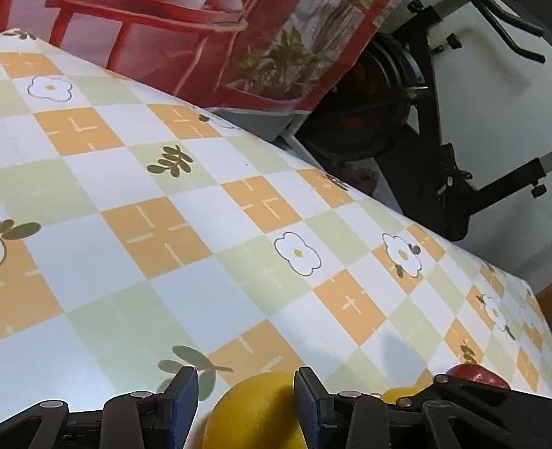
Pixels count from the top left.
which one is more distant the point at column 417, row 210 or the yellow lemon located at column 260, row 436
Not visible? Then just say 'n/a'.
the point at column 417, row 210
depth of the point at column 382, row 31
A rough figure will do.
about 1.3 m
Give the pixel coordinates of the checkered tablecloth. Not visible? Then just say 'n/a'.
column 77, row 218
